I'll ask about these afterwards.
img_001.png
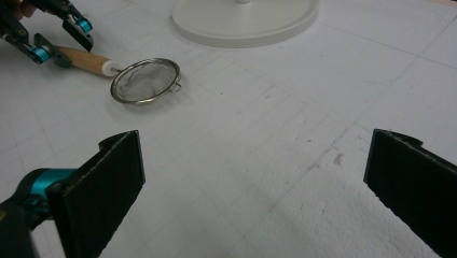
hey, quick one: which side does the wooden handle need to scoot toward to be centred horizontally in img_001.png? right
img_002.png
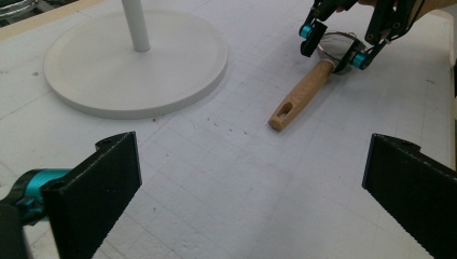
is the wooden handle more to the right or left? right
